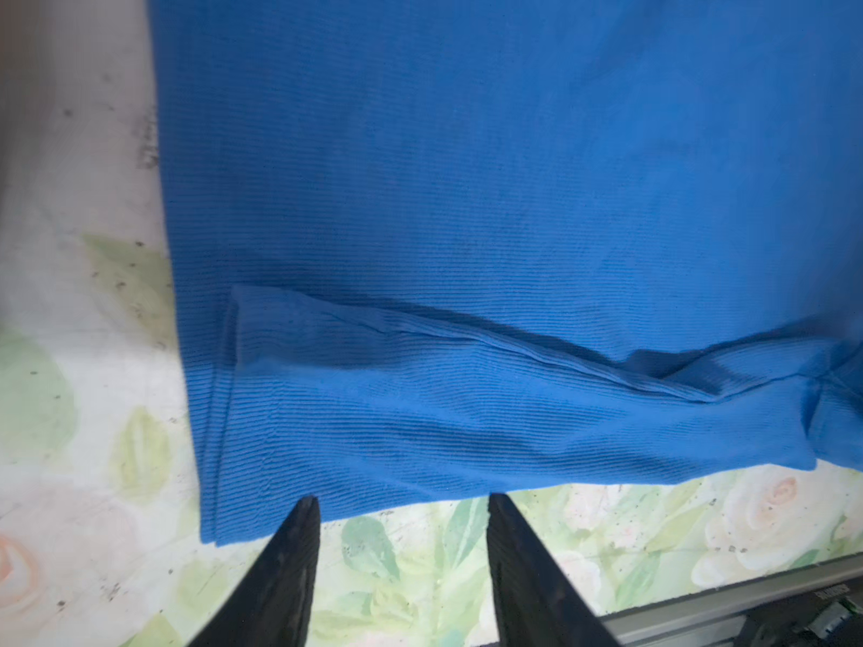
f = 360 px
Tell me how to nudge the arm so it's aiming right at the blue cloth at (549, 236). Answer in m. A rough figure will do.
0.06 right and 0.05 up
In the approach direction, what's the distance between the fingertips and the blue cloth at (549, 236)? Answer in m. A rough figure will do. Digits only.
0.08
